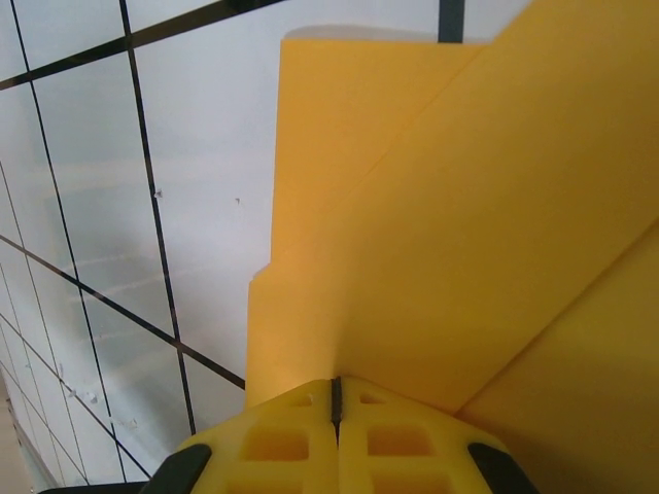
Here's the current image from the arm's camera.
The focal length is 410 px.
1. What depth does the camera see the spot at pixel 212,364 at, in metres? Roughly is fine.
The camera is 0.13m from the spot at pixel 212,364.
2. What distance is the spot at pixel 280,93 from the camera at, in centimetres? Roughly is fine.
Estimated at 8cm.
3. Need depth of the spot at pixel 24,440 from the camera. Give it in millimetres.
Maybe 566mm.
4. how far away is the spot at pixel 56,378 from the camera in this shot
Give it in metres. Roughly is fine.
I'd estimate 0.31m.
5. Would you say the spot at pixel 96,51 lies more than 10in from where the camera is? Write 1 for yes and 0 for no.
0
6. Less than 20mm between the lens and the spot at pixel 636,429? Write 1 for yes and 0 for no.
0
